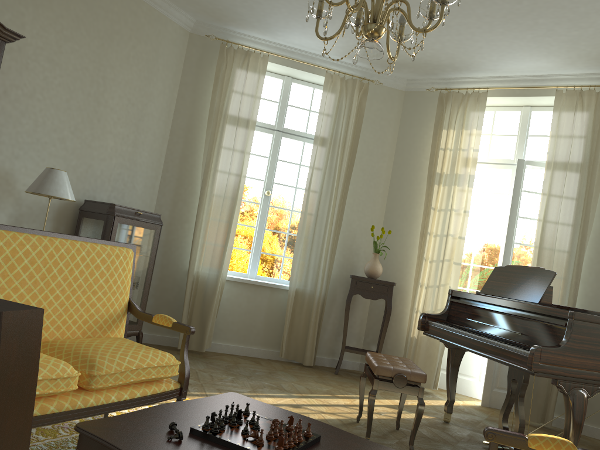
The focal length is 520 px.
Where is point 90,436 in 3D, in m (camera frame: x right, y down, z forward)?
(-0.68, 0.69, 1.69)

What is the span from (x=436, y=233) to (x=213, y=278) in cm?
252

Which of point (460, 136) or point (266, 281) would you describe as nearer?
point (460, 136)

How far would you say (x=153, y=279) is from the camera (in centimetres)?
571

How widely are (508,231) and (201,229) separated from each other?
3.34m

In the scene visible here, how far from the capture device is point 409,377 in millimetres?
3564

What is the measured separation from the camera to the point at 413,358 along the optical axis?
18.8 feet

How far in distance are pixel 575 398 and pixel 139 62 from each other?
482 centimetres

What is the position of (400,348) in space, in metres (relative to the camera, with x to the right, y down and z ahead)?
(1.17, 1.44, 6.05)

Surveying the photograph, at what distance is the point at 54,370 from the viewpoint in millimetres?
2145

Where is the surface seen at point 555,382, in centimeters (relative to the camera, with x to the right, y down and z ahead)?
(160, 98, 325)

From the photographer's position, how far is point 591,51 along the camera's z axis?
16.2 ft

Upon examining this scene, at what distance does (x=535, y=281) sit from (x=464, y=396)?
253cm

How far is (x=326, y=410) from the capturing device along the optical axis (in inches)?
168

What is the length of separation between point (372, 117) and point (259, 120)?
1390 mm

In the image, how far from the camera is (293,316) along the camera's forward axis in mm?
5989

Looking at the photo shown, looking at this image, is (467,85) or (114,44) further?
(467,85)

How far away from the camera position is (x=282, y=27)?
5.59m

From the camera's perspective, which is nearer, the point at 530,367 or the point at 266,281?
the point at 530,367

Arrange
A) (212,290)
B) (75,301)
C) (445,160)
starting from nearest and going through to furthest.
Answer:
(75,301)
(212,290)
(445,160)

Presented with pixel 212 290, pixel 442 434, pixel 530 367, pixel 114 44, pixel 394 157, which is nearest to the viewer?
pixel 530 367

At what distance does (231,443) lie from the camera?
1.77m

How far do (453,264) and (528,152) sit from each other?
5.22 ft
